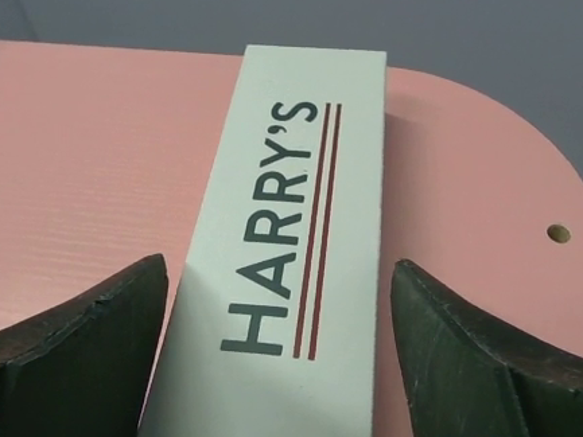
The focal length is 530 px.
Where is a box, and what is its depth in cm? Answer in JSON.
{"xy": [255, 424], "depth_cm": 11.6}
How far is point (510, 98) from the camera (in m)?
0.41
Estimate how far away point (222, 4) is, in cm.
47.4
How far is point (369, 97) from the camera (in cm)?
18.5
